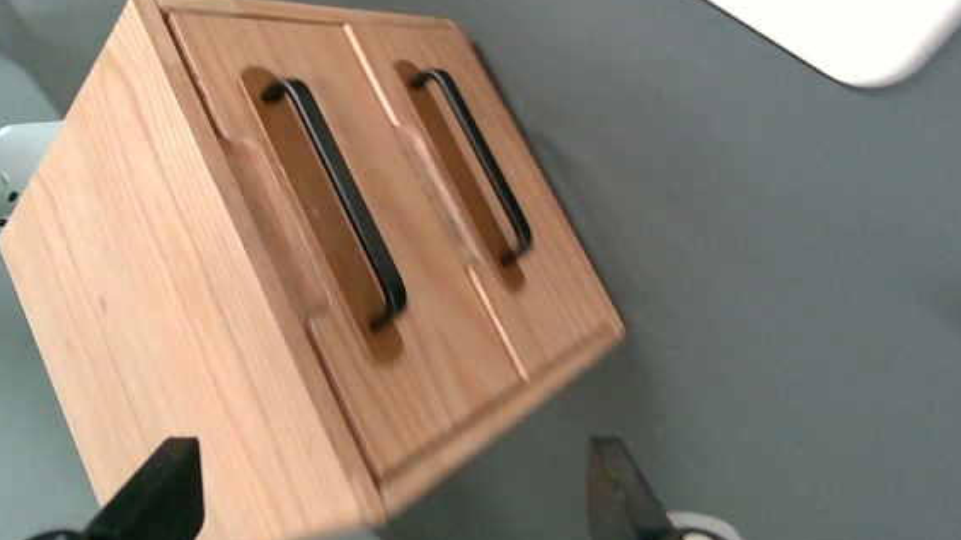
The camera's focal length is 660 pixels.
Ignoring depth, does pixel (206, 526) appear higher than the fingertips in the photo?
No
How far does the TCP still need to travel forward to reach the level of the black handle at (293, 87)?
246 mm
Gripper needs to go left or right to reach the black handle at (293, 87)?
Left
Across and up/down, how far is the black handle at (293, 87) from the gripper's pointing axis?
Left by 71 mm, up by 103 mm
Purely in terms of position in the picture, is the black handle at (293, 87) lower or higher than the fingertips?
Higher
